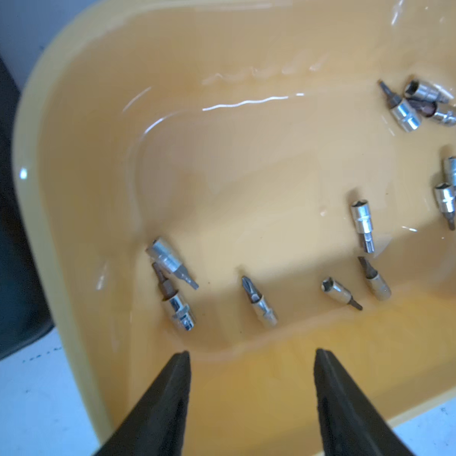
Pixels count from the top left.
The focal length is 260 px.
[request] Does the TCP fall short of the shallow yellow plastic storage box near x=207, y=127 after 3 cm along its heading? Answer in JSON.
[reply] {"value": true}
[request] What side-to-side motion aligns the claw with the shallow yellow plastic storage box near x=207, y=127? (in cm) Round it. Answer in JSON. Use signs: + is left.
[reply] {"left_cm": 2}
